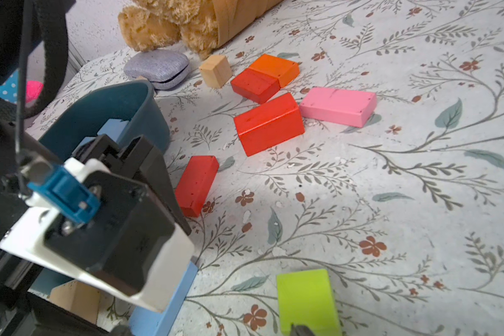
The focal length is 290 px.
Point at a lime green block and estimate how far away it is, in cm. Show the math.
Location: (306, 306)
Edges: (279, 313), (335, 306)
Apparent span = sqrt((335 - 279)**2 + (313 - 306)**2) = 56 px
True span ~ 3.0 cm
Distance = focal length * true span / apparent span = 290 * 3.0 / 56 = 15.5 cm
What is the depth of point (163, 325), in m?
0.20
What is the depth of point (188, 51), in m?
0.52
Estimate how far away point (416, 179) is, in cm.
20.2
